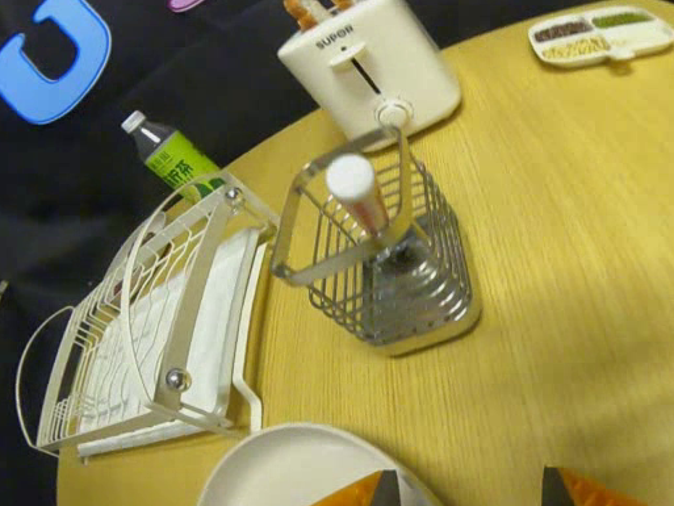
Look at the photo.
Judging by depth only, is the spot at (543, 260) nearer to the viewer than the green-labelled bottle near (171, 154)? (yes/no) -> yes
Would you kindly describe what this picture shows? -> A wooden table against a dark backdrop holds a white toaster, a metal wire basket, a white dish rack, a bottle with a green label, a pale plate and a small divided dish of food, with orange gripper tips at the bottom edge.
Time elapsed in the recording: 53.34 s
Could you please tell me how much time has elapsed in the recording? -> 53.34 s
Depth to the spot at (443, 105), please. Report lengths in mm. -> 397
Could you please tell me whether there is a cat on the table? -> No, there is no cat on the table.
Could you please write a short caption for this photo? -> Kitchen items arranged on a wooden table, seen from a robot gripper.
